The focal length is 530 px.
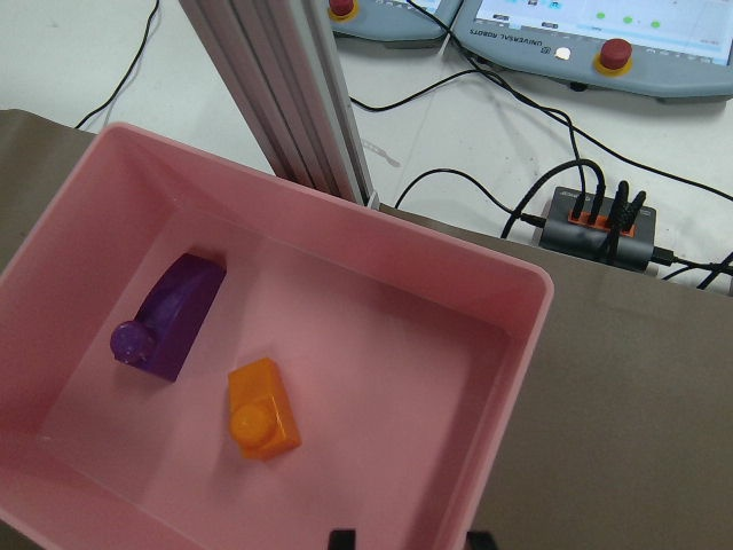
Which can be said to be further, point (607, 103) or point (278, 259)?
point (607, 103)

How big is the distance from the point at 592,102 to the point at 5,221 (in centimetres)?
59.9

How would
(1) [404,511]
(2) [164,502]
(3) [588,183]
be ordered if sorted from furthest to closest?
(3) [588,183], (2) [164,502], (1) [404,511]

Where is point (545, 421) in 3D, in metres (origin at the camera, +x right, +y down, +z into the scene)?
(0.120, 0.100, 0.357)

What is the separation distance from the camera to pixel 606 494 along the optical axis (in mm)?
336

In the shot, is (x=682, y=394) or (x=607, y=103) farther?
(x=607, y=103)

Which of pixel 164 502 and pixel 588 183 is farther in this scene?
pixel 588 183

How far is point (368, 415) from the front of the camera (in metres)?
0.37

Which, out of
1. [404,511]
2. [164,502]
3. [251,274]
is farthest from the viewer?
[251,274]

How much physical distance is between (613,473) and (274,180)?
11.32 inches

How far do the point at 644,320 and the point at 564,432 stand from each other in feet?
0.33

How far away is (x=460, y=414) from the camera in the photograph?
0.36 m

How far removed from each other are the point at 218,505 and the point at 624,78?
0.54 m

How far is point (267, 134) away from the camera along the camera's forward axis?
335 mm

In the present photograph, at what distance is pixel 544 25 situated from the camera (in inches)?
22.85

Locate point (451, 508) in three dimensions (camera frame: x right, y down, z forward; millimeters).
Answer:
(54, 151, 341)

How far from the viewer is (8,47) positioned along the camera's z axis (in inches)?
29.43

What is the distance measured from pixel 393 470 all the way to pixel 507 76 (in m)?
0.45

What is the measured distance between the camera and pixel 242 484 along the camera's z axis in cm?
36.7

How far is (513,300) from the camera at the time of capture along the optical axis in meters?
0.33

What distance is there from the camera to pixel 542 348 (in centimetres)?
37.6

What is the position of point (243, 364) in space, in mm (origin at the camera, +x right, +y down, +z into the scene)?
(-94, 69, 399)

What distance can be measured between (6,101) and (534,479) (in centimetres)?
78.5
